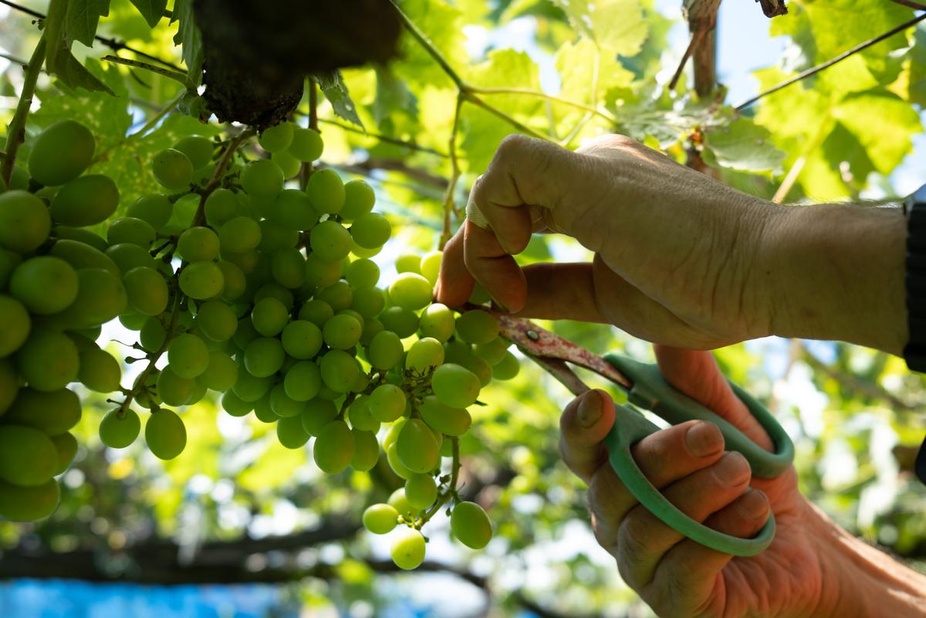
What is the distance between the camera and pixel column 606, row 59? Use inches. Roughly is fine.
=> 24
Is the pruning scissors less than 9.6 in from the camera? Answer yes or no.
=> No
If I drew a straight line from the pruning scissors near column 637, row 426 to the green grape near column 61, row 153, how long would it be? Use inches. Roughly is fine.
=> 11
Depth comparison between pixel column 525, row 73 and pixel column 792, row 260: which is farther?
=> pixel column 525, row 73
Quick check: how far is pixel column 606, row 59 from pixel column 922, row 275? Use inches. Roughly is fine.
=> 12
